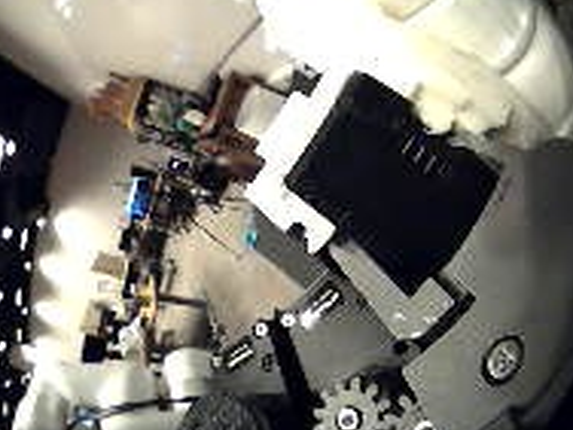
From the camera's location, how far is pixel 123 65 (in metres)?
1.471

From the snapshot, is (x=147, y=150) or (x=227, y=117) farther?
(x=147, y=150)

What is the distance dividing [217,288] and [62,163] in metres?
5.531

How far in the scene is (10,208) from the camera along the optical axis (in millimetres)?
2612

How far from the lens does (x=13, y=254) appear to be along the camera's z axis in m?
2.962

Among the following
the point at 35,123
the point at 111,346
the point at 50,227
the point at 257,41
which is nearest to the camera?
the point at 257,41

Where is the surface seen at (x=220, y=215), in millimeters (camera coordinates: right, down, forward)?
(-879, 13, 3119)

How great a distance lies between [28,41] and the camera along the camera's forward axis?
0.987 m

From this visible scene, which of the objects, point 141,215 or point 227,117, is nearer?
point 227,117

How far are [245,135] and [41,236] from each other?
6738mm

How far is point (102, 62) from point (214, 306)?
9.645 ft

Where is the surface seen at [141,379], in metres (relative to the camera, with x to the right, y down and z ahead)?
(-0.218, 0.304, 0.312)

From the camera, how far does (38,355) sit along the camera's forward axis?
357.1 cm

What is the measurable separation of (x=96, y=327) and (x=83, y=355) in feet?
14.521

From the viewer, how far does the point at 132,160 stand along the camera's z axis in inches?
192.37

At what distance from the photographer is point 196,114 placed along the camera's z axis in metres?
1.441

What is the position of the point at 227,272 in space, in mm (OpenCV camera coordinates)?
(-629, 660, 2552)

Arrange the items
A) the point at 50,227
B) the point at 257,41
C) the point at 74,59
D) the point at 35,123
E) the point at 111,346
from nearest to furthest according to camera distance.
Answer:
the point at 257,41
the point at 111,346
the point at 74,59
the point at 35,123
the point at 50,227

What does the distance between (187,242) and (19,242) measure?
14.638ft

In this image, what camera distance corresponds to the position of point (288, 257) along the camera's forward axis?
608 mm

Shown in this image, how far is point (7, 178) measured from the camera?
7.569 feet

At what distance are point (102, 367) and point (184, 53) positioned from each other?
5.601ft

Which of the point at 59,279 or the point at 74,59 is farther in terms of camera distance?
the point at 59,279
